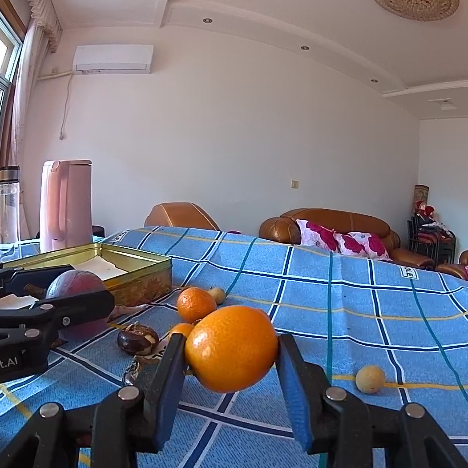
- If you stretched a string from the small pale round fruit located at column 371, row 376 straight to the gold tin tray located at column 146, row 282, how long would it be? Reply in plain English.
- A straight line from the small pale round fruit located at column 371, row 376 to the gold tin tray located at column 146, row 282 would be 30 cm long.
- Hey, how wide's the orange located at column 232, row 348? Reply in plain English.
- The orange located at column 232, row 348 is approximately 4 cm in width.
